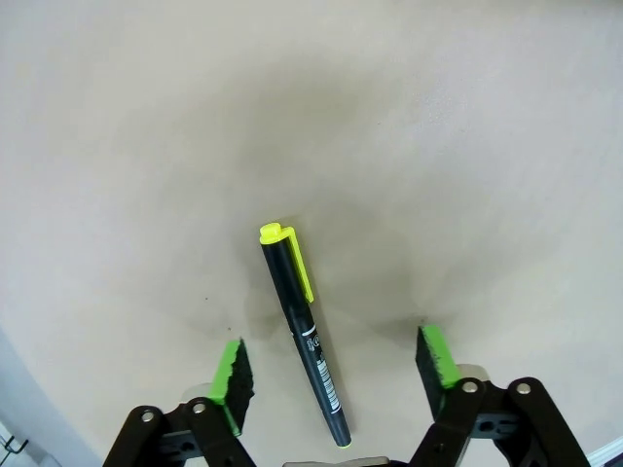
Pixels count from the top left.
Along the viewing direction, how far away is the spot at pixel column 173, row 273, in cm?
15.3 cm or so.
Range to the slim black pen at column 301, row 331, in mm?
Its depth is about 146 mm.
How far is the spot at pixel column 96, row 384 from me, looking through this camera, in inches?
The depth is 7.6 in.
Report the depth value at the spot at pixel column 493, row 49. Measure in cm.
It's roughly 10.7 cm from the lens.
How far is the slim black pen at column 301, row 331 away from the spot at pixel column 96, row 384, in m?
About 0.160 m, straight-line.
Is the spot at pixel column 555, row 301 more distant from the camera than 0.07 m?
yes
